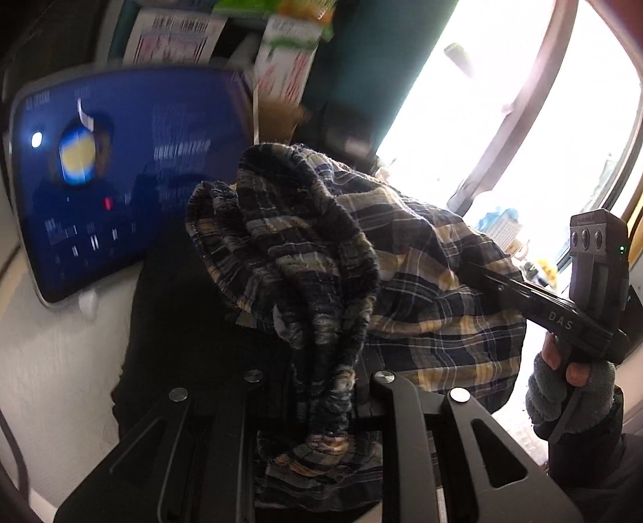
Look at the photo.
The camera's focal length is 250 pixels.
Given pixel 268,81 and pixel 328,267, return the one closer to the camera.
pixel 328,267
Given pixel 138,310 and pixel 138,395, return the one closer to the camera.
pixel 138,395
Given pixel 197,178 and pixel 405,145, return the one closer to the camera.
pixel 197,178
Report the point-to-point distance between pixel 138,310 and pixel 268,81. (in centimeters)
28.1cm
